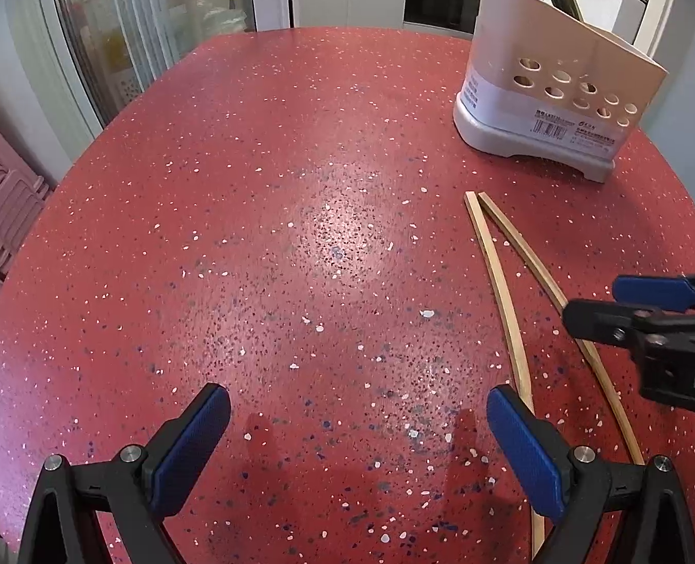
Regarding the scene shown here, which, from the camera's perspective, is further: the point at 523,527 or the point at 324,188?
the point at 324,188

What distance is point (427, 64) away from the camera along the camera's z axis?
0.32 metres

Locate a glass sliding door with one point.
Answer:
(148, 20)

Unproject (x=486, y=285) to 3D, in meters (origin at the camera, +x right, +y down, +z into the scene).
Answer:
(0.072, 0.002, 0.155)

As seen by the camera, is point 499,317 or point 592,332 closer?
point 592,332

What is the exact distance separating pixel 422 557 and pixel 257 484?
7.5 cm

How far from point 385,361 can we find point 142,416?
4.74 inches

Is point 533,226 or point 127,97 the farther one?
point 127,97

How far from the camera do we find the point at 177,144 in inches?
9.00

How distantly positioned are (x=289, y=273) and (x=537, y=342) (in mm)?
131

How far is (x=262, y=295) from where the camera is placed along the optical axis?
0.503 feet

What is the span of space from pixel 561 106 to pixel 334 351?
223 millimetres

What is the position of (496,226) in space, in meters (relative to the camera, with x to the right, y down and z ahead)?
(0.090, -0.034, 0.176)

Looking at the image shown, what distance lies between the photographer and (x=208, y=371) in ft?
0.44

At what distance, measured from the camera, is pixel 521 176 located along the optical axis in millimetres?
203

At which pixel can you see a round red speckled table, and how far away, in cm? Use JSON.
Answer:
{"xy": [303, 200], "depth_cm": 18.6}

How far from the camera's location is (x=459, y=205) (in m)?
0.18

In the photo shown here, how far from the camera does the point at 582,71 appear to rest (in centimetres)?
13.2

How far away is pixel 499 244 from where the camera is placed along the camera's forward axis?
0.555ft

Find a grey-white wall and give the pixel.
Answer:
(20, 77)
